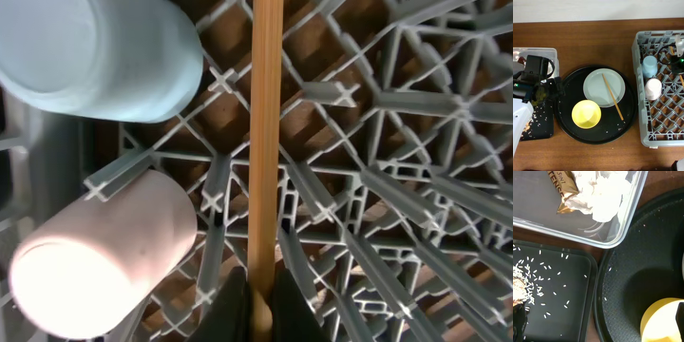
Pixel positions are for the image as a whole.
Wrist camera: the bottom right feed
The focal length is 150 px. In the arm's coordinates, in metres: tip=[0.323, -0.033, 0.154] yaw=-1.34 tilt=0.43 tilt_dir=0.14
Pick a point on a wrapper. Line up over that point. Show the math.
Wrapper: at (562, 188)
Where the gripper would land: (598, 275)
Error right in the image ≈ -0.051 m
Error up in the image ≈ 0.124 m
Image right, in the arm's axes = (cos(yaw), sin(yaw)) = (cos(-1.34), sin(-1.34)) = (0.229, -0.973)
Image up, in the arm's axes = (-sin(yaw), cos(yaw)) = (0.973, 0.229)
Move = error right × image right + error up × image up = -0.051 × (0.229, -0.973) + 0.124 × (0.973, 0.229) = (0.109, 0.078) m
Goal = tip + move = (0.323, -0.033) + (0.109, 0.078) = (0.432, 0.045) m
Distance to move = √(0.109² + 0.078²) = 0.134 m
Lined up before the move (within 0.02 m)? 0.134 ≥ 0.02, so no
